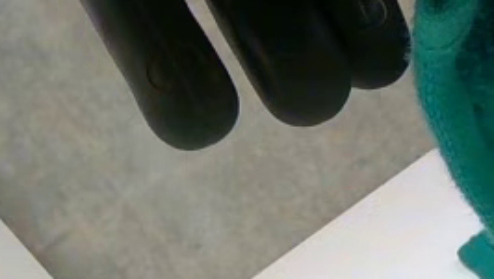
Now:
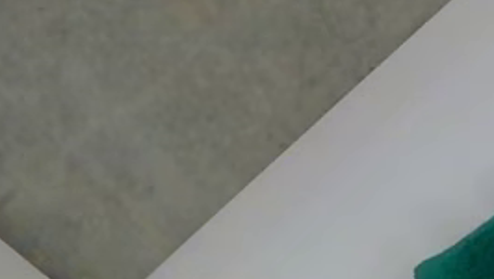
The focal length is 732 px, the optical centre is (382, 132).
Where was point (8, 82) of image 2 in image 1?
[82, 130]
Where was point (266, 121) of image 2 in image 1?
[313, 194]
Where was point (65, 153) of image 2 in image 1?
[123, 202]
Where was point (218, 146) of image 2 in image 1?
[265, 212]
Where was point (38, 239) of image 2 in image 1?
out of view
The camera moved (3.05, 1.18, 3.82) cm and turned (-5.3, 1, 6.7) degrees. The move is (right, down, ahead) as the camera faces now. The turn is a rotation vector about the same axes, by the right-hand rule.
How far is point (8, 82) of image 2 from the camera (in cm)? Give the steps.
In image 1: (82, 130)
Lens distortion: small
Without the rotation = (82, 130) rotated by (5.3, -1, -6.7) degrees = (64, 98)
Shift in x = 64 − 8 = 56 px
Pixels from centre = 64 − 382 = -318 px
Depth = (focal length × move right − pixels from centre × move ahead) / shift = (732 × 3.05 − (-318) × 3.82) / 56 = (2232.6 − (-1214.76)) / 56 = 3447.36 / 56 = 61.6 cm
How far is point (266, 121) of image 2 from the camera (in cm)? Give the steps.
In image 1: (313, 194)
Lens distortion: small
Without the rotation = (313, 194) rotated by (5.3, -1, -6.7) degrees = (304, 135)
Shift in x = 304 − 266 = 38 px
Pixels from centre = 304 − 382 = -78 px
Depth = (focal length × move right − pixels from centre × move ahead) / shift = (732 × 3.05 − (-78) × 3.82) / 38 = (2232.6 − (-297.96)) / 38 = 2530.56 / 38 = 66.6 cm
